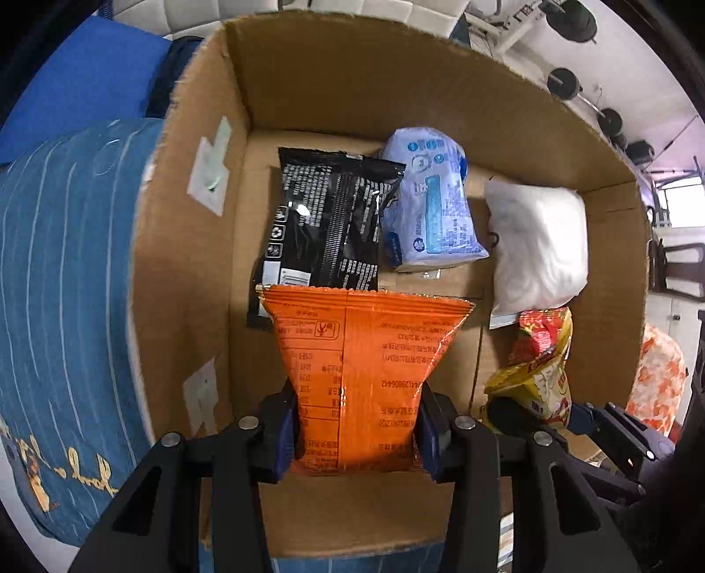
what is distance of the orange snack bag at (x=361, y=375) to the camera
about 0.086 meters
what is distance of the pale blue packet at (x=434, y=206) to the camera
about 0.154 meters
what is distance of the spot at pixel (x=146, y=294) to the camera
about 0.073 meters
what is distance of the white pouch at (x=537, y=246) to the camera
about 0.160 meters
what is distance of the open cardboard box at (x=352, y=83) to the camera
about 0.117 meters
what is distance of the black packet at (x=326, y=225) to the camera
about 0.164 meters
